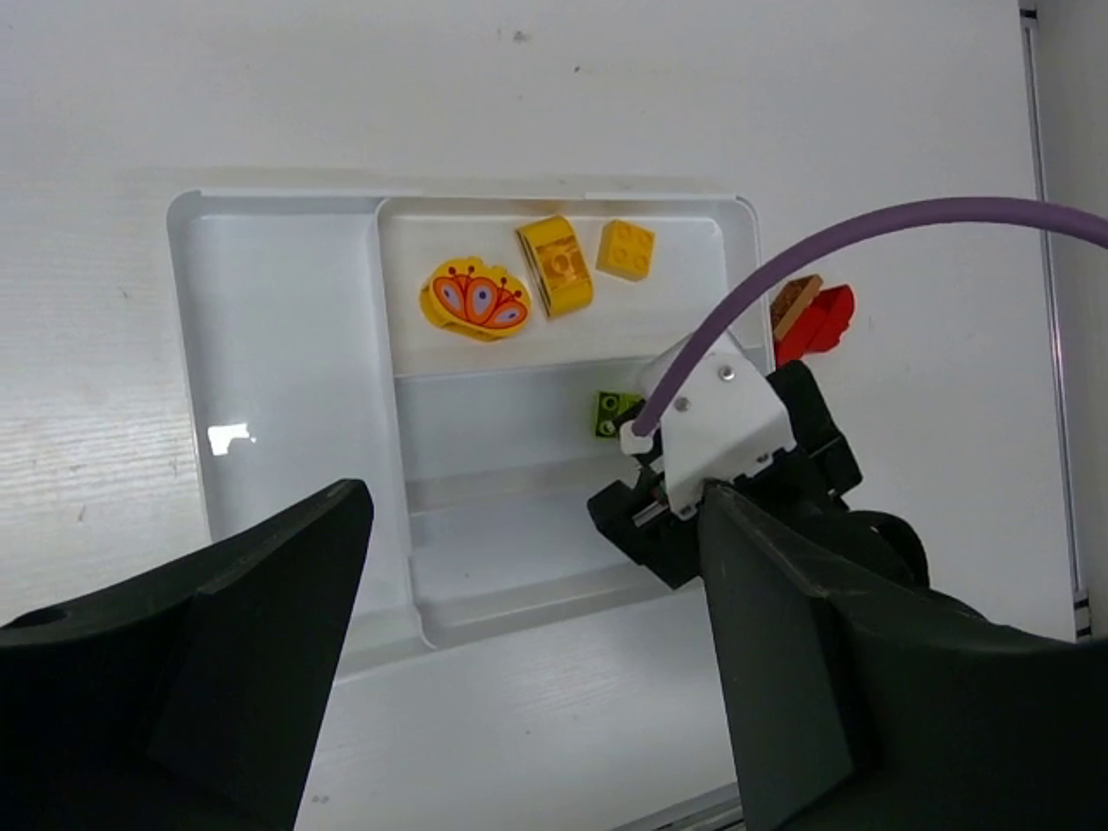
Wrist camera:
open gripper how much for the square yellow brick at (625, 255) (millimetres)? 35 millimetres
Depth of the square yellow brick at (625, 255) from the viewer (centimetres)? 45.2 centimetres
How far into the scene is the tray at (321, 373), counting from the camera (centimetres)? 39.8 centimetres
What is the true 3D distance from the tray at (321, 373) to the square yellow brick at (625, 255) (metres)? 0.209 metres
